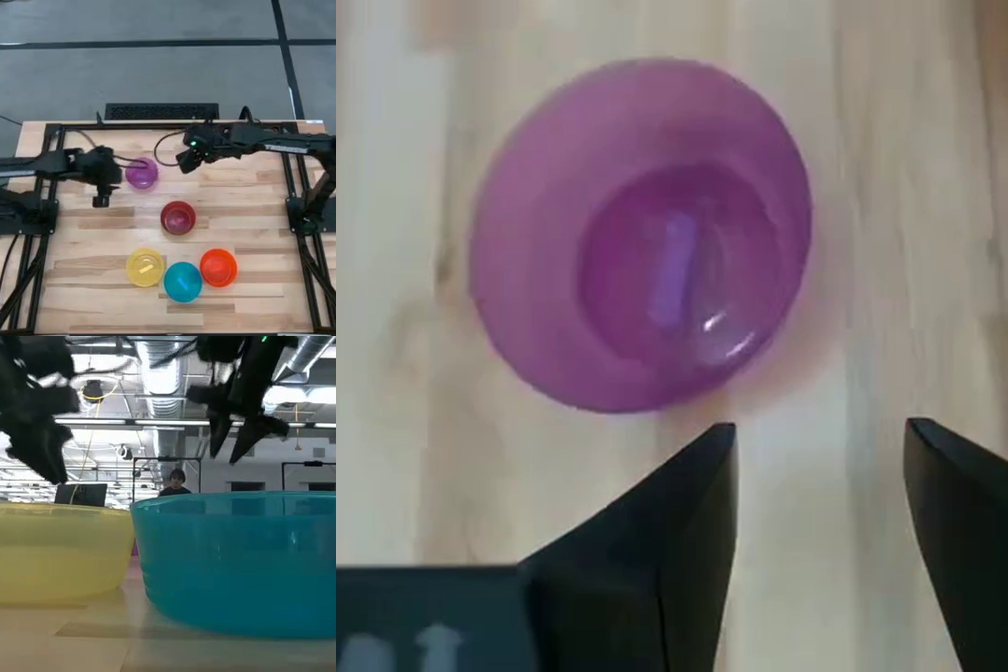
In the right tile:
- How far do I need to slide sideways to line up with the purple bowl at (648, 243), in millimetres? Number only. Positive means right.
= -55
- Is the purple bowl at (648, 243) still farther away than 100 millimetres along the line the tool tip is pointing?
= Yes
